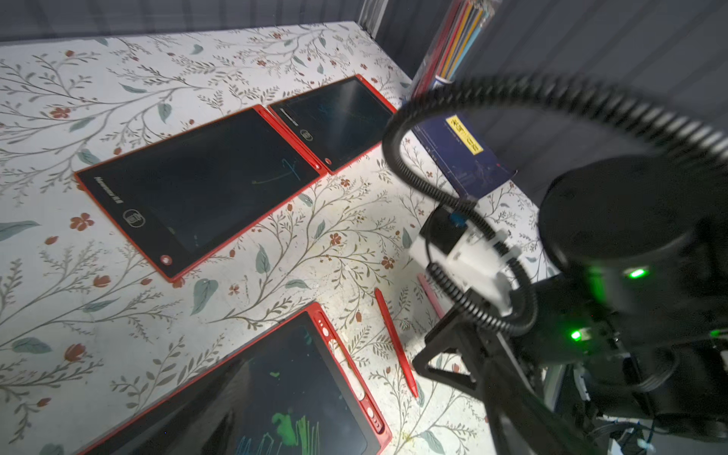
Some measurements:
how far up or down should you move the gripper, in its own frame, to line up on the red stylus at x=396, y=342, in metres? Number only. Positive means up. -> -0.151
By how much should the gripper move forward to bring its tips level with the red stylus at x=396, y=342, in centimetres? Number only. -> 13.9
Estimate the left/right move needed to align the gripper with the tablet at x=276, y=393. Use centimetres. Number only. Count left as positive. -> +7.8
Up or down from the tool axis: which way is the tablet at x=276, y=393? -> down
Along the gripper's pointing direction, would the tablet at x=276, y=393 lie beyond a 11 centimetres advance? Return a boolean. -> False
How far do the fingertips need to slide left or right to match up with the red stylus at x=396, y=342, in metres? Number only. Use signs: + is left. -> -0.036
